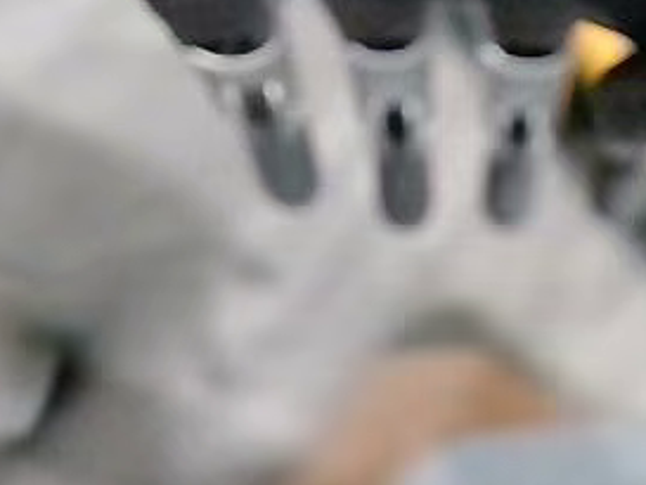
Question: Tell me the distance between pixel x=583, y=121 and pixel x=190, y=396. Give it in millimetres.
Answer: 420

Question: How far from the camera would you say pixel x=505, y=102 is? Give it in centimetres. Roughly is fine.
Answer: 14

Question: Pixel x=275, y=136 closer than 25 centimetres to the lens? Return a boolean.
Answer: True

